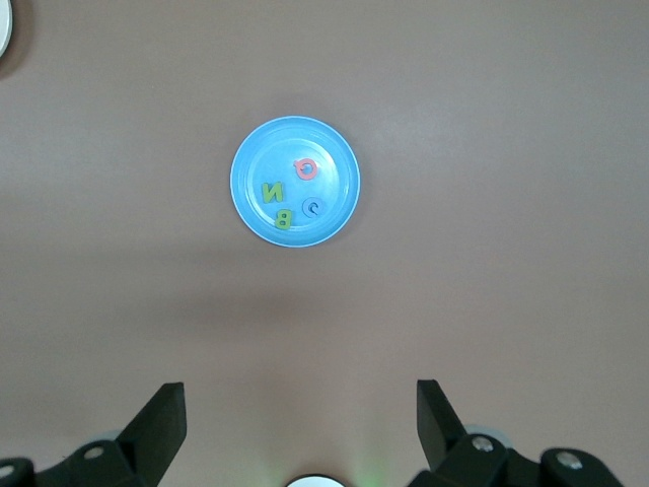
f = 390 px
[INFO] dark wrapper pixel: dark wrapper not found
